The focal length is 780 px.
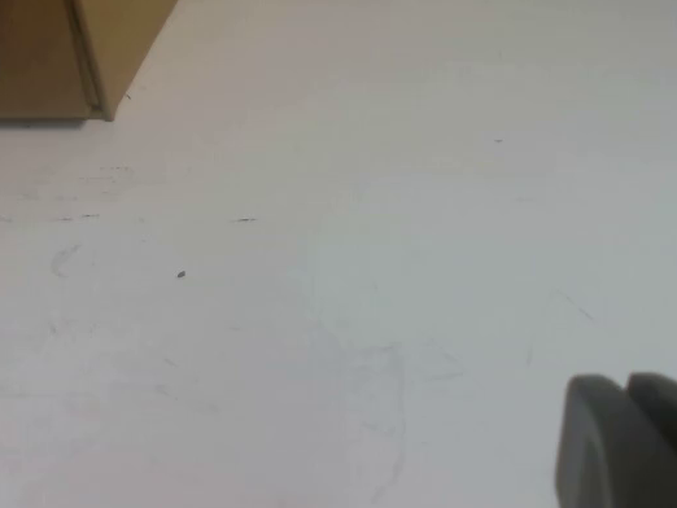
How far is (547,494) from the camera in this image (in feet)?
0.62

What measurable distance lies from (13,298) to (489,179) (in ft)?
0.56

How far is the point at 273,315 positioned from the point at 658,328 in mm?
113

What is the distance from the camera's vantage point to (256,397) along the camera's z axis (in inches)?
8.32

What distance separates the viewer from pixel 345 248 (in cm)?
26.2

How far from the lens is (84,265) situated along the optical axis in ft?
0.84

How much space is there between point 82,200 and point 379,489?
0.530 ft

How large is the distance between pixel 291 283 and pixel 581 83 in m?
0.18

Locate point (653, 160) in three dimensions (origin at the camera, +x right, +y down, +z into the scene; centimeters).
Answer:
(11.9, -3.5, 30.4)

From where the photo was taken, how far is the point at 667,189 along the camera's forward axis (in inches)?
11.34

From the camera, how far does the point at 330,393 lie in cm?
21.2

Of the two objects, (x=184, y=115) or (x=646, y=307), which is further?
(x=184, y=115)

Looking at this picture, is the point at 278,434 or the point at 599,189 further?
the point at 599,189

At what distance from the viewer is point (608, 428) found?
3.50 inches

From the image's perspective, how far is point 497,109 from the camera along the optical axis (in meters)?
0.34

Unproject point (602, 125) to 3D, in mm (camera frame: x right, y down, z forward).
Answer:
(106, -52, 324)

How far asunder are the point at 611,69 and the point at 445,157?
0.11 meters

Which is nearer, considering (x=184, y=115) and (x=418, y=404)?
(x=418, y=404)

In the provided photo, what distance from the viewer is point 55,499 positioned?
7.38 inches

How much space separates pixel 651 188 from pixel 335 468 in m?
0.17

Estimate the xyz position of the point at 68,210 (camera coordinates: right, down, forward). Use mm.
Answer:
(-97, -16, 281)
